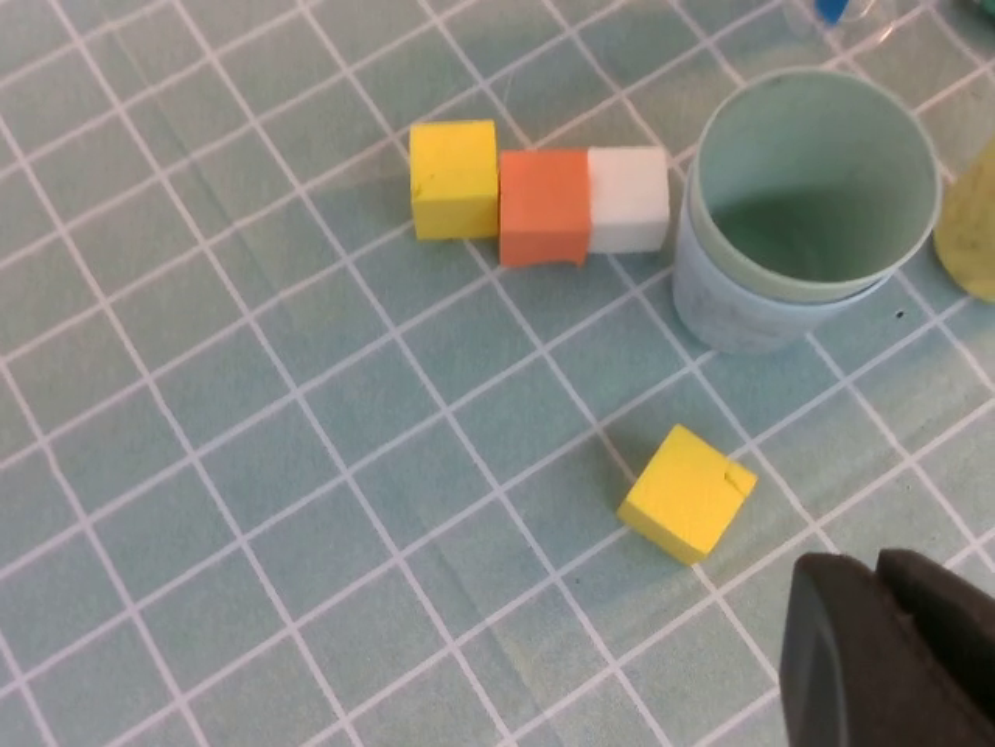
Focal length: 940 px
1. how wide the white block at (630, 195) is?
0.031 meters
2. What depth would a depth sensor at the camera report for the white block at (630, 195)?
0.380 meters
